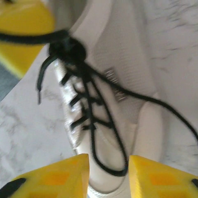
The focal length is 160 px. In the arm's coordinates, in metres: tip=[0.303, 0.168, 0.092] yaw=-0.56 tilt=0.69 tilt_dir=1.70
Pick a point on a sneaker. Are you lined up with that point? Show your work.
Sneaker: pixel (121, 61)
Spot straight below the gripper: (128, 152)
Error right in the picture: about -0.007 m
Error up in the picture: about 0.070 m
Picture right, in the arm's axes = (cos(yaw), sin(yaw)) = (cos(-0.56), sin(-0.56)) = (0.847, -0.531)
Picture up, in the arm's axes = (-sin(yaw), cos(yaw)) = (0.531, 0.847)
Move = error right * picture right + error up * picture up = -0.007 * (0.847, -0.531) + 0.070 * (0.531, 0.847) = (0.031, 0.063) m
Target = tip + move = (0.303, 0.168) + (0.031, 0.063) = (0.334, 0.231) m
Length of the move = sqrt(0.031^2 + 0.063^2) = 0.070 m
Lined up (within 0.02 m)? 0.070 >= 0.02, so no
